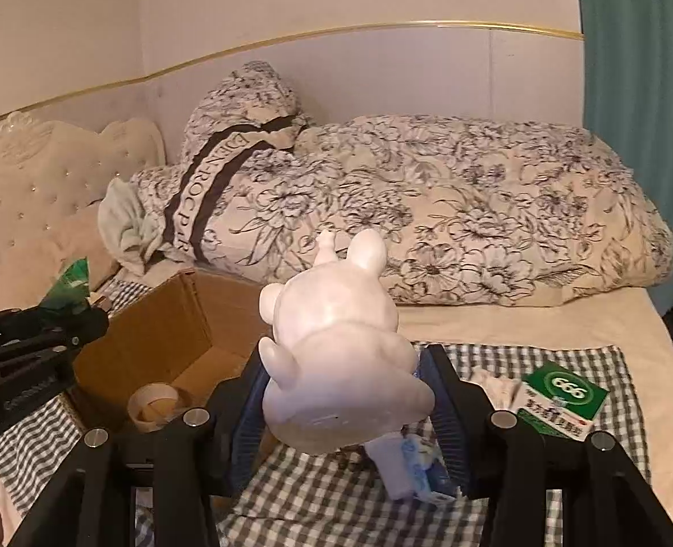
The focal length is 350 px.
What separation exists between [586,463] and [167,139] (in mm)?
2068

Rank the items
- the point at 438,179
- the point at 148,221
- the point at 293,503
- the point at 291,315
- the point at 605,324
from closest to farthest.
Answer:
the point at 291,315, the point at 293,503, the point at 605,324, the point at 438,179, the point at 148,221

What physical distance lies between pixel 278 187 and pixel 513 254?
1.489 ft

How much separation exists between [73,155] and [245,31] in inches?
37.48

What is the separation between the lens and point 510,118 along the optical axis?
40.24 inches

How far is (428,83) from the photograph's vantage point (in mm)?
1077

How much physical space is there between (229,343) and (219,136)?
0.494 metres

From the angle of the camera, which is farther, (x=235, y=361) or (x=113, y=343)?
(x=235, y=361)

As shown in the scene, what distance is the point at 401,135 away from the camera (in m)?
0.766

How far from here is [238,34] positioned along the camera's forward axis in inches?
49.11

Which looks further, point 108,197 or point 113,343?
point 108,197

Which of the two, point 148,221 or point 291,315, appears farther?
point 148,221

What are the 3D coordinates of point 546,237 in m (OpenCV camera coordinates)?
(0.370, -0.061, 0.542)

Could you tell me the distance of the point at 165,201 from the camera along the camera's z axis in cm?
72.9

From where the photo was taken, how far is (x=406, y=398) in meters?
0.089

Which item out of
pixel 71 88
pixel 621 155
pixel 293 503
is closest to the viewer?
pixel 293 503

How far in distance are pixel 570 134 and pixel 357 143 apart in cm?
53.0

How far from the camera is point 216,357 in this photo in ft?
1.779

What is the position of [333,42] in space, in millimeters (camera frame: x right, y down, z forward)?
(-18, -866, 1124)

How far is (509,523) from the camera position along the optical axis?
0.043 m

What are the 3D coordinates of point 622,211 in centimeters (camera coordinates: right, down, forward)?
(56.8, -11.7, 52.6)

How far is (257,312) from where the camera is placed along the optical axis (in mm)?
460

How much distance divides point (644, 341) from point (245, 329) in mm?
647
